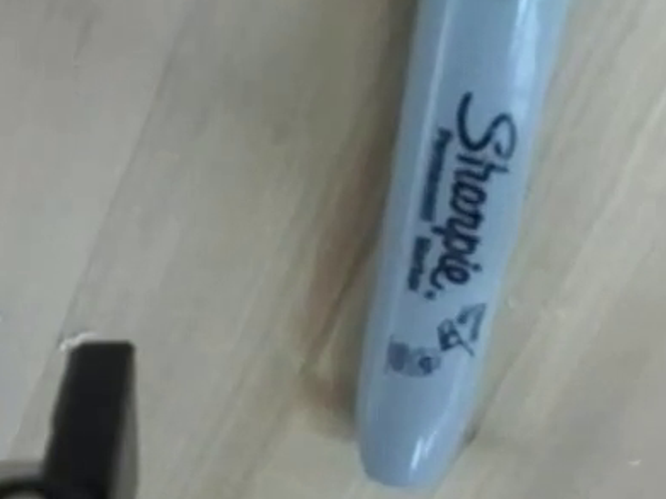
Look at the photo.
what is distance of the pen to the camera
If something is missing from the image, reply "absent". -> 17.9 cm
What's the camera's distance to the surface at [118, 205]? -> 20.0 cm
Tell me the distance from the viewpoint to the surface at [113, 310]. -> 20.7 cm
